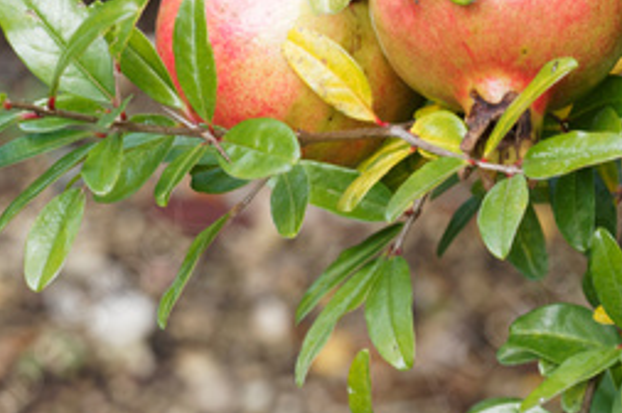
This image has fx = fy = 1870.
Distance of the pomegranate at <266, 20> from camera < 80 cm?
yes
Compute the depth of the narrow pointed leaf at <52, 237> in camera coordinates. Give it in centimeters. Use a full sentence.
The narrow pointed leaf at <52, 237> is at a depth of 54.4 cm.
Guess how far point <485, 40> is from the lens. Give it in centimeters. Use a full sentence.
Along the camera's viewing axis, point <485, 40> is 53.5 cm out.
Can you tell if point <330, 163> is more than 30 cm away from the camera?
yes
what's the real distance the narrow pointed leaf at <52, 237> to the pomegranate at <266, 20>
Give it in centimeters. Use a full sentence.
The straight-line distance between the narrow pointed leaf at <52, 237> and the pomegranate at <266, 20> is 8.8 cm.
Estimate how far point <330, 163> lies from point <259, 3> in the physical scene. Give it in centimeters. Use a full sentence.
Point <259, 3> and point <330, 163> sit about 5.8 cm from each other.
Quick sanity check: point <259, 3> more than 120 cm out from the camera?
no
